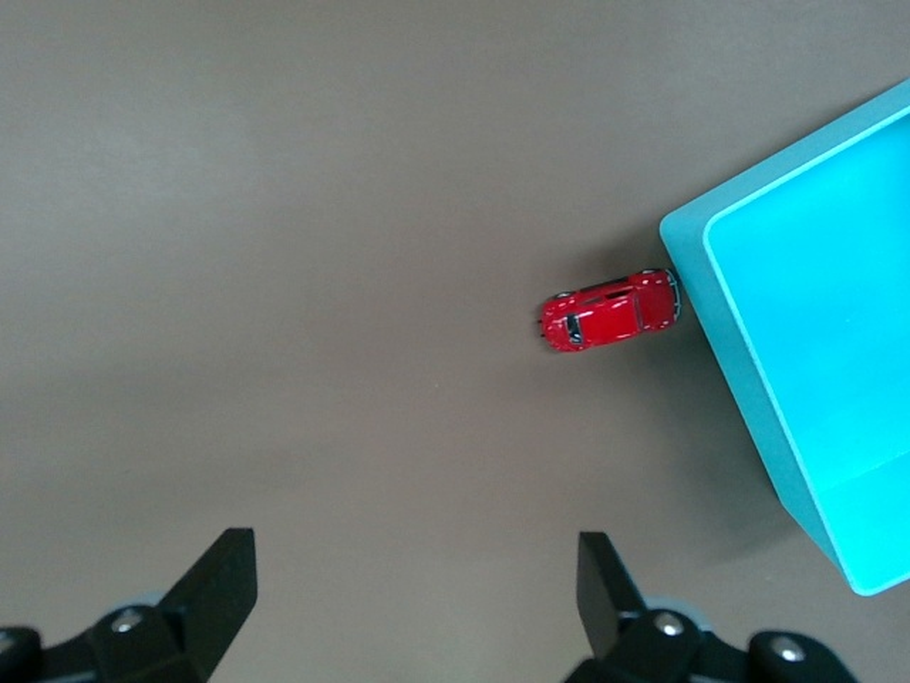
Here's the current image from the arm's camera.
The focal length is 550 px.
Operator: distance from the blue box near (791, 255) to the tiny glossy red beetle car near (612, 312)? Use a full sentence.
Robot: Going straight from the blue box near (791, 255) to the tiny glossy red beetle car near (612, 312) covers 6.4 inches.
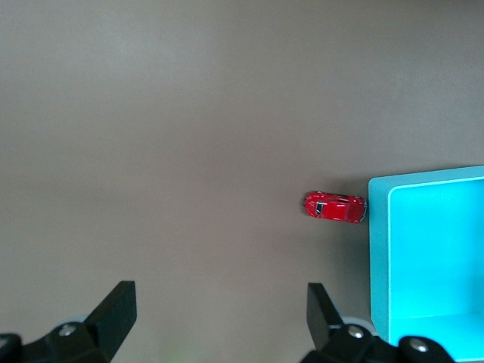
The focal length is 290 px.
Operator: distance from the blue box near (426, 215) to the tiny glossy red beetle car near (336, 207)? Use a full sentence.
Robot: Going straight from the blue box near (426, 215) to the tiny glossy red beetle car near (336, 207) covers 7.1 inches.
